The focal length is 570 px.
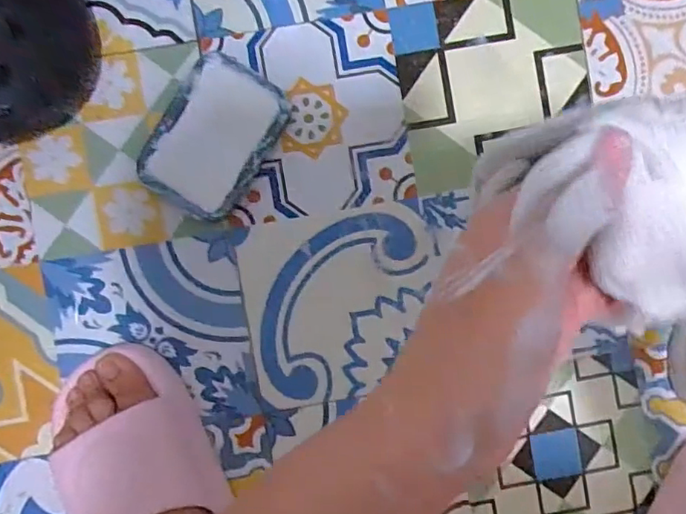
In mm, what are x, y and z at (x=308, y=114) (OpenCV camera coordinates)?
(-28, -112, 450)

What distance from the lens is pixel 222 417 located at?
45.2cm

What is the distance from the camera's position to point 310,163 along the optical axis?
45.1 cm

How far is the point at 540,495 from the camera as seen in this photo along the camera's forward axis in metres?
0.462

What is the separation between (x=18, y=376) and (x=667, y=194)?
18.00 inches

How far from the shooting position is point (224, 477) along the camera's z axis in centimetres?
45.0

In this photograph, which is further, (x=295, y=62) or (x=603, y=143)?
(x=295, y=62)

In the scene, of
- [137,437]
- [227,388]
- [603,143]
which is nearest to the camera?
[603,143]

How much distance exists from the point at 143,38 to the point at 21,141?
4.76 inches

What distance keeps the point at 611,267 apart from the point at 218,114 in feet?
1.088

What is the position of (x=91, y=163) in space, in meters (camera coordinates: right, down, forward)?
(-0.195, -0.072, 0.441)

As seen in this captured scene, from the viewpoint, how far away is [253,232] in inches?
17.76

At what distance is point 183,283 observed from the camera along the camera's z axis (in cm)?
44.8

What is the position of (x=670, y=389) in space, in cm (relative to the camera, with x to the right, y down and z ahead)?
(26.3, 10.7, 46.0)

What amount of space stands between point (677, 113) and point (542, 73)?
0.977 ft

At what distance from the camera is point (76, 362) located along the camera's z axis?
17.20 inches

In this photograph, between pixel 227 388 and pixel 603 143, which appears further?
pixel 227 388

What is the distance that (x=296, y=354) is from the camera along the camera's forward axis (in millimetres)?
455

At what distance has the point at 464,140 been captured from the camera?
0.456 metres

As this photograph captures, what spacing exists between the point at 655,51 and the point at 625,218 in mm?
361

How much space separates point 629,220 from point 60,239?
0.413m

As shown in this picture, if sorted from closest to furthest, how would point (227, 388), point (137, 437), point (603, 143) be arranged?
point (603, 143) → point (137, 437) → point (227, 388)

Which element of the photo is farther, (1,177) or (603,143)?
(1,177)
